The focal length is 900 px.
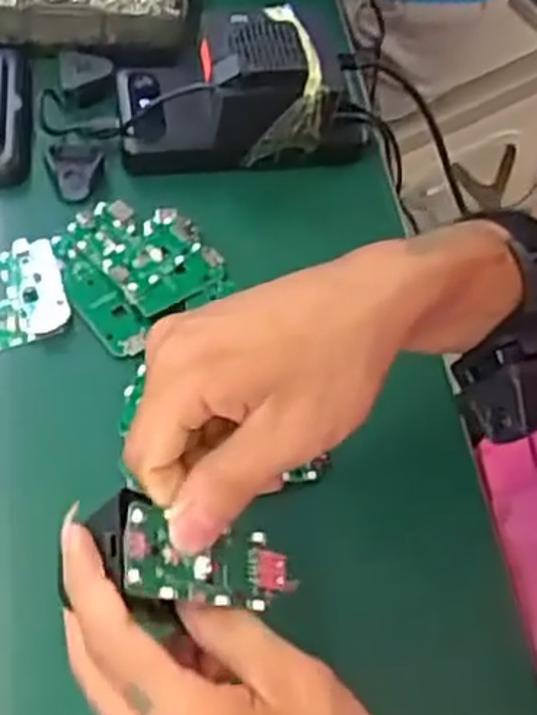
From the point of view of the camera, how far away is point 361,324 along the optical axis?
13.21 inches

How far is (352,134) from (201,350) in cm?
31.6

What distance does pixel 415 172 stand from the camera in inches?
40.27

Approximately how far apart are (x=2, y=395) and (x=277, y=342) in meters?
0.217

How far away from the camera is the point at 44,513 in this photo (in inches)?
17.90

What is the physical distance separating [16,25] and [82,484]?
1.009 feet

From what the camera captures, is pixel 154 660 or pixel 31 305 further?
pixel 31 305

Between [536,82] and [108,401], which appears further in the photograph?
[536,82]

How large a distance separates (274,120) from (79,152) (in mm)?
124

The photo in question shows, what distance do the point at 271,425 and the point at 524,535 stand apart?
193 mm

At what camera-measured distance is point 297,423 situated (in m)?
0.325

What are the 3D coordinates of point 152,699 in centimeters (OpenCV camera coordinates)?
(-3.8, 10.9, 29.7)

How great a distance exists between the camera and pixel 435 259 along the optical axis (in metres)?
0.362

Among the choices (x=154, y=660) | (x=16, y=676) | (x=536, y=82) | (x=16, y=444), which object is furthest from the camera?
(x=536, y=82)

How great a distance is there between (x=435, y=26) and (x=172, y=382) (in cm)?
63.4

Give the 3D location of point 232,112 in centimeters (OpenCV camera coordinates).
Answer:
(-2.2, -14.6, 53.1)

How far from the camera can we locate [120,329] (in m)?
0.504

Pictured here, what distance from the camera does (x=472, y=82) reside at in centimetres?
98.0

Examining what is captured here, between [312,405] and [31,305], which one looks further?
[31,305]

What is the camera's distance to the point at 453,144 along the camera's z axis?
39.83 inches

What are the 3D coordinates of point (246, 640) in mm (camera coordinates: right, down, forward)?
(-9, 99, 329)

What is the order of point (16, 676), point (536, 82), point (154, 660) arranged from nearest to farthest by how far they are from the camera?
1. point (154, 660)
2. point (16, 676)
3. point (536, 82)

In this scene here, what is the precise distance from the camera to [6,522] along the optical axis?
1.473 ft
